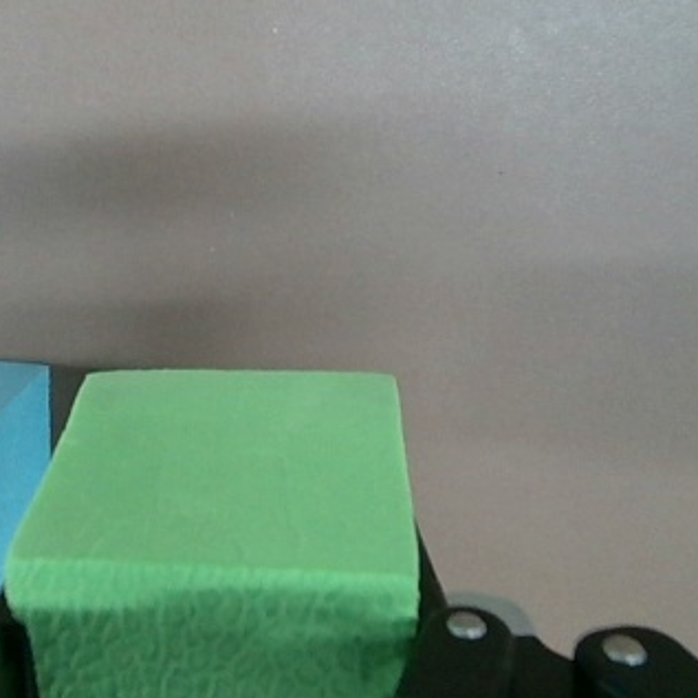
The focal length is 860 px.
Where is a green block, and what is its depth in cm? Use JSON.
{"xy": [214, 558], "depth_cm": 11.5}
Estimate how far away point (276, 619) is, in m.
0.11
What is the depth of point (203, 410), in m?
0.15
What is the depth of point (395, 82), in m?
0.28
